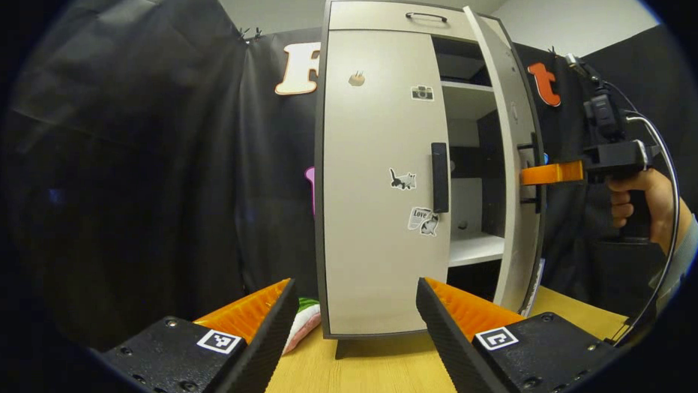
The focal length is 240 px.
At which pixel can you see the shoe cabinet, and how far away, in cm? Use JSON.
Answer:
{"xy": [370, 187], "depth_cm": 42.6}

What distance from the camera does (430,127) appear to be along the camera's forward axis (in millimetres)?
420

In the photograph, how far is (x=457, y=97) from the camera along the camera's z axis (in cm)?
51.5

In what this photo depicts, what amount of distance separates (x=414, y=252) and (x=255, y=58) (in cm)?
102.7

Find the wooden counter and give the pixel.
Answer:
[355, 383]

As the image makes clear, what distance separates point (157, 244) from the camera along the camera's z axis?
464mm

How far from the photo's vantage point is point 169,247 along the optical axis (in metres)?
0.510

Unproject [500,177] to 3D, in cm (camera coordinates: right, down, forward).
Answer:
(44.2, -5.4, 59.9)

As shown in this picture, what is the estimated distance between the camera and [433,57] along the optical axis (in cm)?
41.3

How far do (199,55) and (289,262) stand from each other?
891 mm

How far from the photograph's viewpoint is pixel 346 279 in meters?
0.438

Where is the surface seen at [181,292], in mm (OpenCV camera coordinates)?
(-493, 336, 526)

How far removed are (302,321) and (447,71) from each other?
3.115 feet

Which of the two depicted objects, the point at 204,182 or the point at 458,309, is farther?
the point at 204,182

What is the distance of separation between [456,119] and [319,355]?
0.923 metres

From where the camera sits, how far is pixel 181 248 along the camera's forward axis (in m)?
0.563

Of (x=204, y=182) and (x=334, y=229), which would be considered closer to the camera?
(x=334, y=229)

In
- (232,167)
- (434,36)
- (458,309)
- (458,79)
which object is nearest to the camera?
(458,309)

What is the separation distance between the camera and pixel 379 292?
17.38 inches
